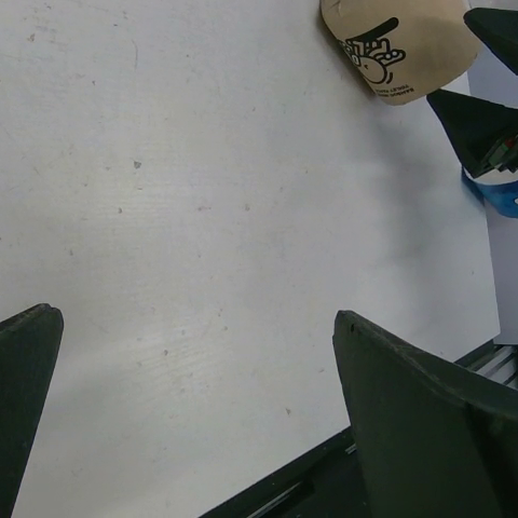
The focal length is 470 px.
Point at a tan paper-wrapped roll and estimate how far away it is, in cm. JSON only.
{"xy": [406, 38], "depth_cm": 38.2}
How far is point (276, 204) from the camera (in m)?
0.361
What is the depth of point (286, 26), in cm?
38.7
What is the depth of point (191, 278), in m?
0.300
